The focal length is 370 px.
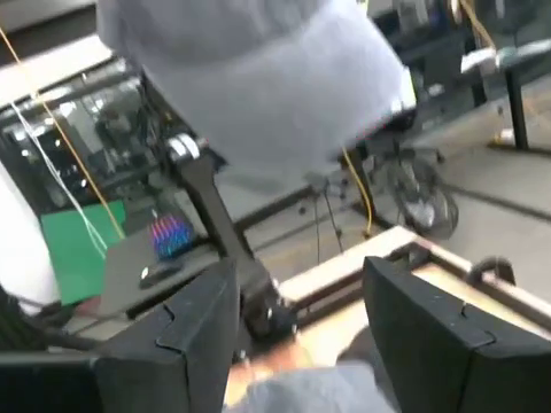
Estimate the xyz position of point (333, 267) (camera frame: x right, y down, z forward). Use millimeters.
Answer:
(135, 144, 868)

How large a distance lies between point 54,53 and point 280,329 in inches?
147.48

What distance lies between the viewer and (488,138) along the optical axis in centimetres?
343.7

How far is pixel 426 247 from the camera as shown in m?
0.797

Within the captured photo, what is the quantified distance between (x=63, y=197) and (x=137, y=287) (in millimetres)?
3187

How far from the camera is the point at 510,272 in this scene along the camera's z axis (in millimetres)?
657

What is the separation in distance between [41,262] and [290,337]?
3.616 meters

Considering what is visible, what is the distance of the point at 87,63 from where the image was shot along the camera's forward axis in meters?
3.482

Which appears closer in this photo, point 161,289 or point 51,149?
point 161,289

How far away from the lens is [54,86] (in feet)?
11.342

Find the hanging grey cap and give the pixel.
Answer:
(254,79)

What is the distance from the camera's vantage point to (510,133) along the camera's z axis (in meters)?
3.366

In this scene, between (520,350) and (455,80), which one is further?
(455,80)

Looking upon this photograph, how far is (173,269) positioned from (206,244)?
0.377 feet

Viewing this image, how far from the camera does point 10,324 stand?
576mm

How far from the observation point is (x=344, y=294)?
30.15 inches

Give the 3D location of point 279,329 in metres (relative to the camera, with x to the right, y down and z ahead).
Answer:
(0.008, 0.239, 0.717)

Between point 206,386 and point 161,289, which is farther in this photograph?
point 161,289
